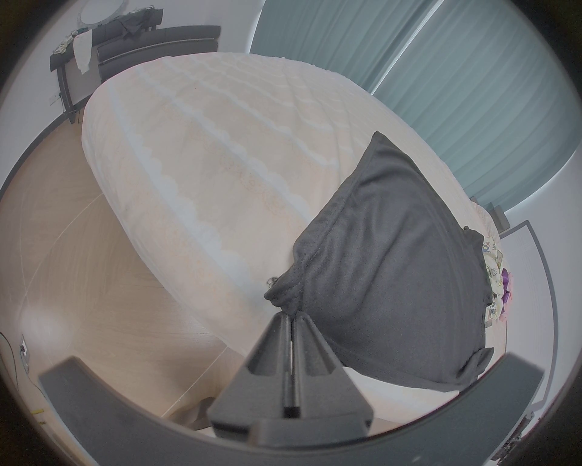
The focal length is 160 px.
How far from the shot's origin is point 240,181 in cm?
12.9

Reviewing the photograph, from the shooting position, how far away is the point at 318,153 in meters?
0.189

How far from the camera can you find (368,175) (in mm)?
184

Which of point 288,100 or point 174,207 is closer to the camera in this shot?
point 174,207

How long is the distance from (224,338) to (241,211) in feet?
0.350

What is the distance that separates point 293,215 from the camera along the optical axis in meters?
0.133

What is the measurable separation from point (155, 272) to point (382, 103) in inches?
53.77

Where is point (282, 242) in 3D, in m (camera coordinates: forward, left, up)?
(0.119, 0.006, -0.007)

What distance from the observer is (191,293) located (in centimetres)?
10.5

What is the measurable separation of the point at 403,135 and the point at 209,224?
78.5cm

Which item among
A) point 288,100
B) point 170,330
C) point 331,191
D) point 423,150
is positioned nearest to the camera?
point 331,191

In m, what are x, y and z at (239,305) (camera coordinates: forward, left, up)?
(0.100, 0.035, -0.051)

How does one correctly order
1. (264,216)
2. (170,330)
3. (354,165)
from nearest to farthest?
(264,216), (354,165), (170,330)

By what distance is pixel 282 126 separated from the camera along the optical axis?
191 mm

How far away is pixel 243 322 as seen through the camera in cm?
10.1

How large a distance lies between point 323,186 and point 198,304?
161 millimetres

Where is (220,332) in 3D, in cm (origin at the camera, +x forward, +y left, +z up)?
(11.1, 5.8, -8.3)

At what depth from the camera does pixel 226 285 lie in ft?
0.324

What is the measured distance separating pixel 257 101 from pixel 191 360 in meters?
0.654

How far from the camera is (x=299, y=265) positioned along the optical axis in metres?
0.111

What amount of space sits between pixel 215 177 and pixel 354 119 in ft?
1.231

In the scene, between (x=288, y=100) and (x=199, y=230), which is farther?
(x=288, y=100)
